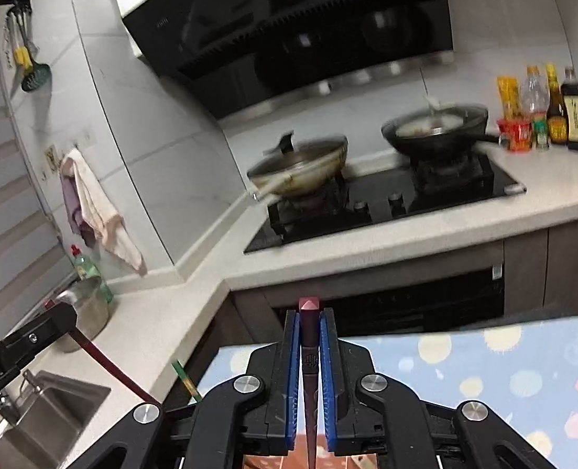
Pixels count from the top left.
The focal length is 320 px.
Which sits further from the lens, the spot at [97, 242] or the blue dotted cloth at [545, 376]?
the spot at [97, 242]
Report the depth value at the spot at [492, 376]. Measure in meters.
approximately 0.353 meters
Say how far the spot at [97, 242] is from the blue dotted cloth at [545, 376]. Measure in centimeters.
approximately 112.7 centimeters
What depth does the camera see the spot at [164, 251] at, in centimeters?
approximately 84.2 centimeters
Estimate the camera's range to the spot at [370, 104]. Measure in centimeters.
approximately 107.5 centimeters
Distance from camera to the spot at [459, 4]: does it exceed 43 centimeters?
yes
